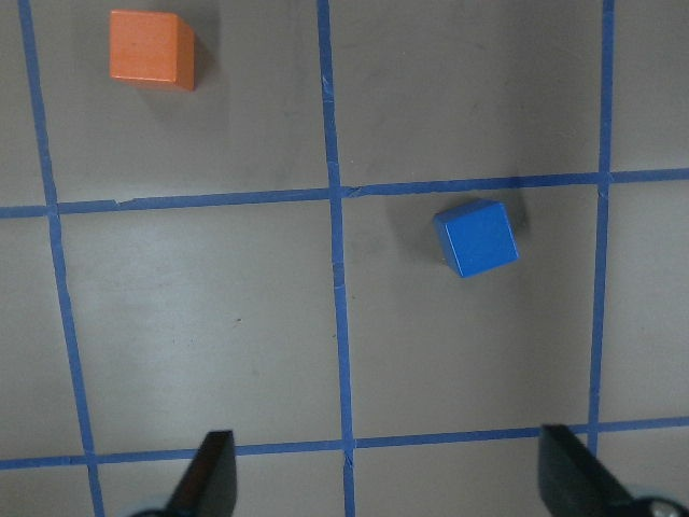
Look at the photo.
Question: Relative to my fingertips, how far to the side is the blue block (meters)? Answer in a sentence.
Answer: I need to move sideways to line up with the blue block, and the move is 0.09 m to the right.

Question: Distance from the jaw tips to the blue block along the approach axis (meters)? Answer in a sentence.
Answer: Depth-wise, along the approach, the blue block lies in front of the fingers by 0.24 m.

